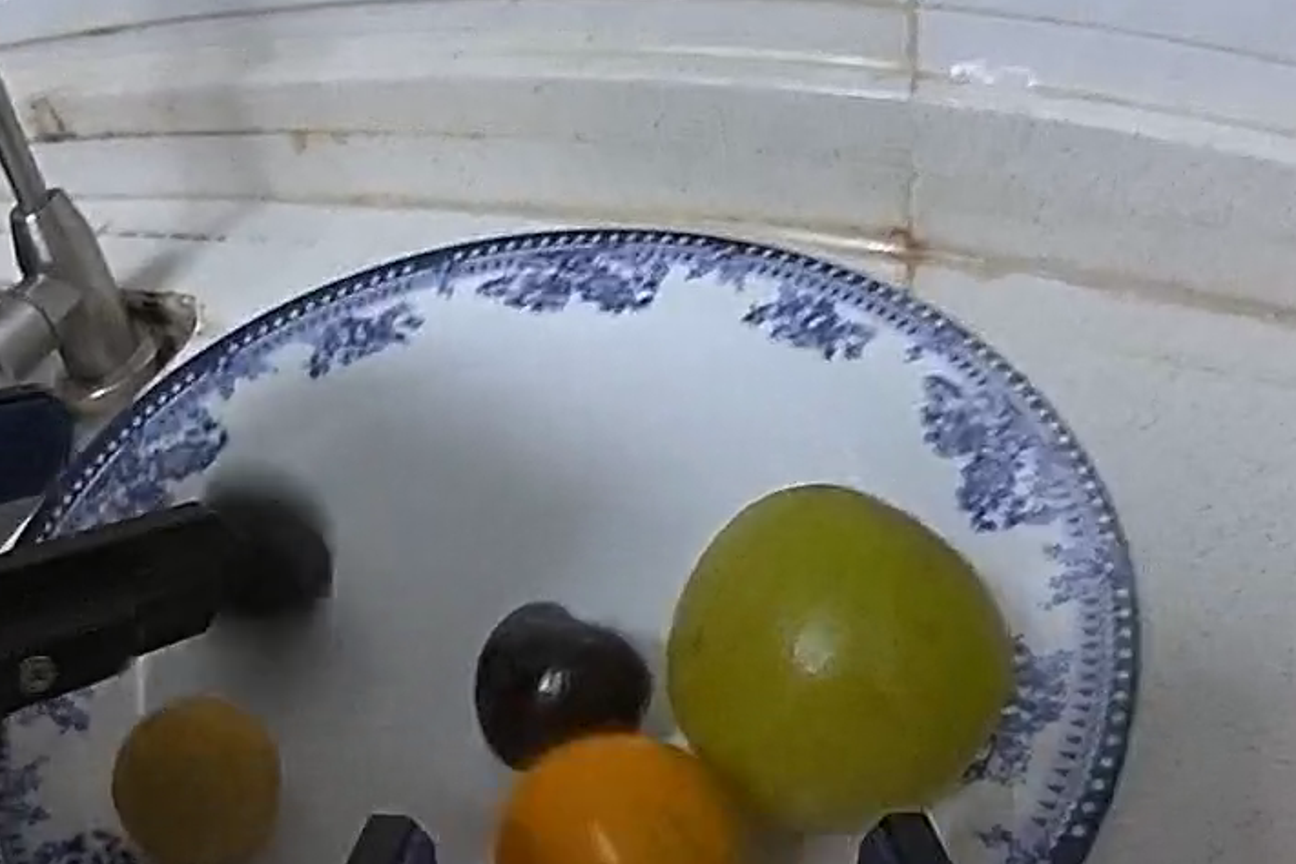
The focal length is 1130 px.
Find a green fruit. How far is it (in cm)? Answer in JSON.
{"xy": [835, 648], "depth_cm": 14.1}
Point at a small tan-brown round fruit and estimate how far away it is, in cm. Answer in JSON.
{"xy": [197, 779], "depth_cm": 16.3}
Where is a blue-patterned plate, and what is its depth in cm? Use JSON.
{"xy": [542, 416], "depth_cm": 23.9}
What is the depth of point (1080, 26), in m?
0.231
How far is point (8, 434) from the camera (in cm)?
16.0
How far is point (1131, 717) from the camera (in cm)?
16.0
